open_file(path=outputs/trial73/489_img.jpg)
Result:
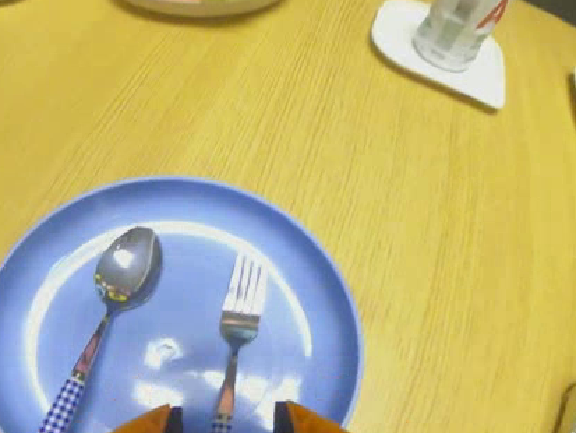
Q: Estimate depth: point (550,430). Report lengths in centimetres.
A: around 23.7cm
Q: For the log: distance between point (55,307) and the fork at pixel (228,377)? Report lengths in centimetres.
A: around 10.1cm
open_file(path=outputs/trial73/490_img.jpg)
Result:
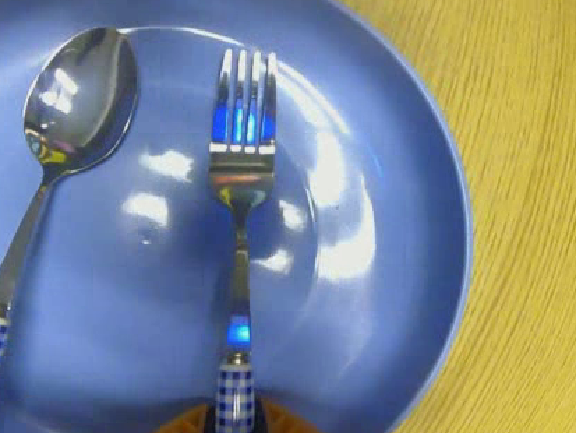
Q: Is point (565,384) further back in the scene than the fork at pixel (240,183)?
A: yep
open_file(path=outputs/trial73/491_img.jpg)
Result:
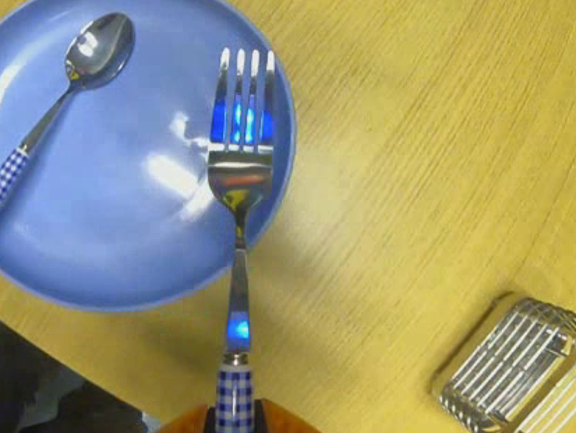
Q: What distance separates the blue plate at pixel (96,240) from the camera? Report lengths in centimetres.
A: around 23.6cm
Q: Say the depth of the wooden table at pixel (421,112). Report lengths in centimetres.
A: around 27.0cm
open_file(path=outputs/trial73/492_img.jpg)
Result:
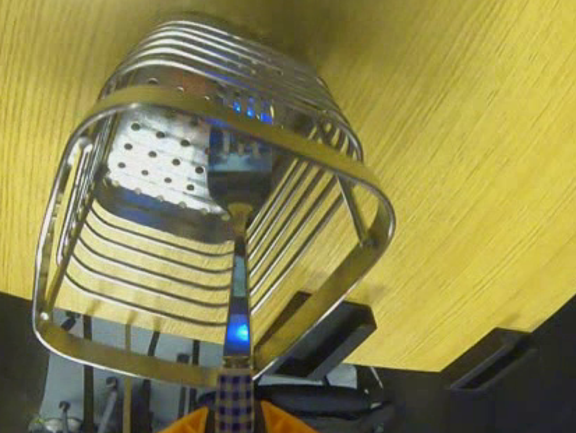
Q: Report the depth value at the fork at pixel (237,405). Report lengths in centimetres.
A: around 11.7cm
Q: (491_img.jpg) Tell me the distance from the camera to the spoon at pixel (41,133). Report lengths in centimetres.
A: around 21.4cm
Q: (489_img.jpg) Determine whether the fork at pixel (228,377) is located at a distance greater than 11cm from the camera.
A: yep
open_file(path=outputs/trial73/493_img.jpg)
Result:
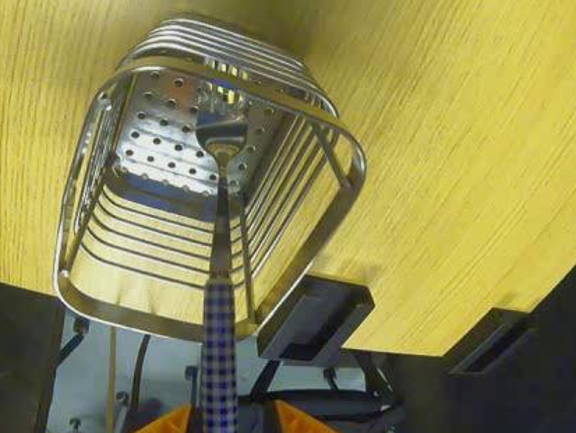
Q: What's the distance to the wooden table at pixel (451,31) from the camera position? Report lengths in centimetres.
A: around 20.3cm
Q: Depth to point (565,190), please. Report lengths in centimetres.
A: around 27.5cm
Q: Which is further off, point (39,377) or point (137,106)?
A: point (39,377)
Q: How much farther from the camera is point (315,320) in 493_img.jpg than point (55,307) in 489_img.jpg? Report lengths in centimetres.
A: 9.1cm
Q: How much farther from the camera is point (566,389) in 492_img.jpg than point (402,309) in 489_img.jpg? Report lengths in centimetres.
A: 38.7cm
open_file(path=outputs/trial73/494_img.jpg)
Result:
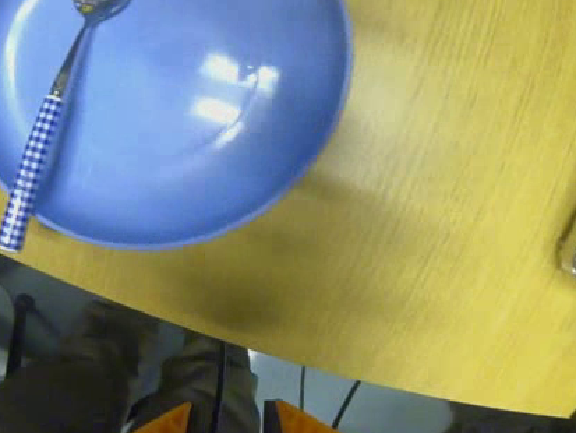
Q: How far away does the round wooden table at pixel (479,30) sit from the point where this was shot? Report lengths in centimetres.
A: around 21.6cm
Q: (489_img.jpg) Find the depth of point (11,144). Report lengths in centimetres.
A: around 27.5cm
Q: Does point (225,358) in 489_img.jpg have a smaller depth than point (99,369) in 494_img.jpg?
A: yep
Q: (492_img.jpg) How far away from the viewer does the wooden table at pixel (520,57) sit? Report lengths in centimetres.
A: around 19.1cm
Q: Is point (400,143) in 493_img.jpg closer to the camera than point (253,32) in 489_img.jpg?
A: yep
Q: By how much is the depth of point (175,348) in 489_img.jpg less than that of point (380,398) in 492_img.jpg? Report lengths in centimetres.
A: 84.7cm
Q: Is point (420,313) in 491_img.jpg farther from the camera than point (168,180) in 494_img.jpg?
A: yep
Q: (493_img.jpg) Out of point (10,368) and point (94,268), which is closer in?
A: point (94,268)
